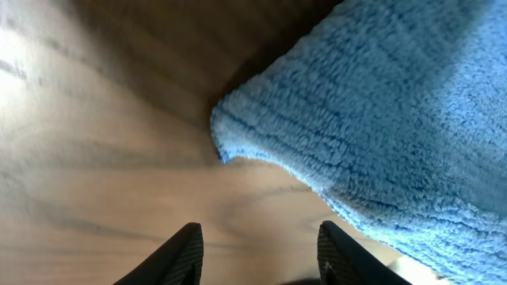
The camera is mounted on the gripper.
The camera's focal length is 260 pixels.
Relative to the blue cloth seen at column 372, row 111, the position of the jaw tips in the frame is lower.
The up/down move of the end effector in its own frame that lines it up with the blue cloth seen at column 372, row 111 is 0.045 meters up.
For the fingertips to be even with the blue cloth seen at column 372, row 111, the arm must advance 0.009 meters.
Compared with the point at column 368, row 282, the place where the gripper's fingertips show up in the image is higher.
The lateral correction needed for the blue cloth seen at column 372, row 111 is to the right.
